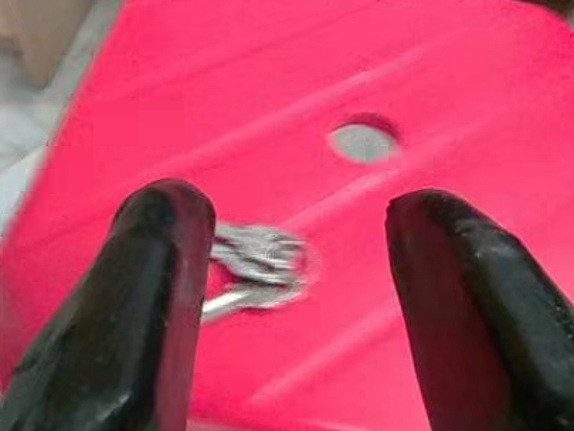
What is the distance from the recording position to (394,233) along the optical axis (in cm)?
10.2

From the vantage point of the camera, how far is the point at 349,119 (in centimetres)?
26.1

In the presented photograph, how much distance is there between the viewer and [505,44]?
0.306 meters

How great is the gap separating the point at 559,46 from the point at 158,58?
0.709ft

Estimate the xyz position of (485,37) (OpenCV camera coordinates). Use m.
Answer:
(0.106, -0.096, 0.306)

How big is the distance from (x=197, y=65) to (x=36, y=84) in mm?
644

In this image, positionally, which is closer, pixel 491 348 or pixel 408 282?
pixel 491 348

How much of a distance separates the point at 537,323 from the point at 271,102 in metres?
0.210

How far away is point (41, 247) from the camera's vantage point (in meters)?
0.208

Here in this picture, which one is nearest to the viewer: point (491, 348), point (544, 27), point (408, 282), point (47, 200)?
point (491, 348)

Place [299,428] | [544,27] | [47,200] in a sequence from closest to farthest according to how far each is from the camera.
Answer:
1. [299,428]
2. [47,200]
3. [544,27]

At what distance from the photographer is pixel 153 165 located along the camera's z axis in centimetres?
23.2

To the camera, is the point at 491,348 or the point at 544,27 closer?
the point at 491,348

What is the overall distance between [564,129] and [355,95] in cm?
10.4

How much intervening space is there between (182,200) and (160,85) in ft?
0.606

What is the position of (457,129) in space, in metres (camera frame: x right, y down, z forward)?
(0.078, -0.040, 0.266)

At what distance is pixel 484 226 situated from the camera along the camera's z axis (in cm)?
7.7

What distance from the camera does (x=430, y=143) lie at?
25.9 centimetres

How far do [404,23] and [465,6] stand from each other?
4.3 cm

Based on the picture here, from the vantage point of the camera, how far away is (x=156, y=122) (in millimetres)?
244

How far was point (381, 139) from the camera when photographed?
10.07 inches

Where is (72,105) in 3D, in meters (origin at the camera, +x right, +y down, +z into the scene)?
(-0.094, -0.048, 0.245)

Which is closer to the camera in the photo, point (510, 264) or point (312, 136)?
point (510, 264)
